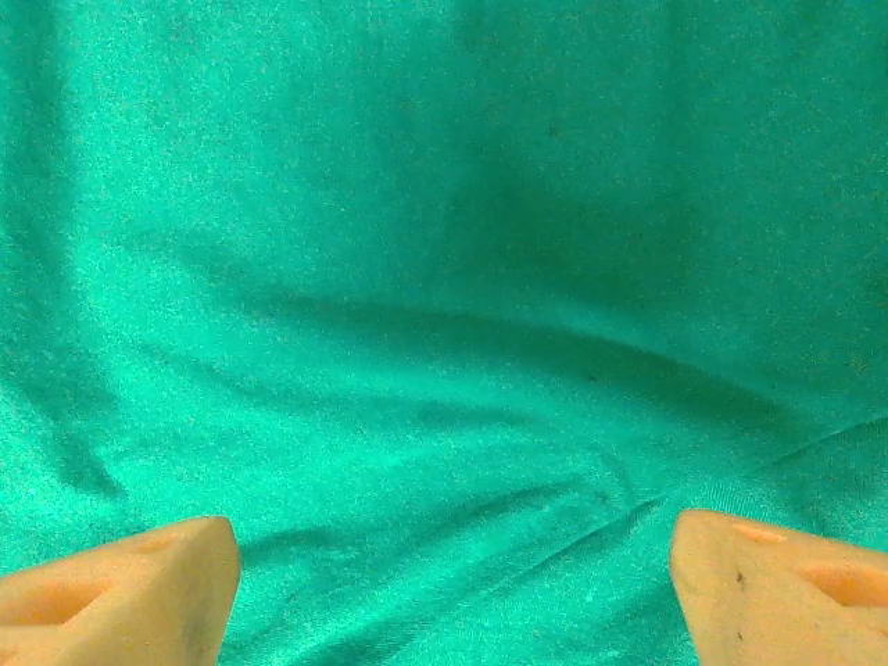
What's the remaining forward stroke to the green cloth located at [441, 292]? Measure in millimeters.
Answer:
76 millimeters from the fingertips.
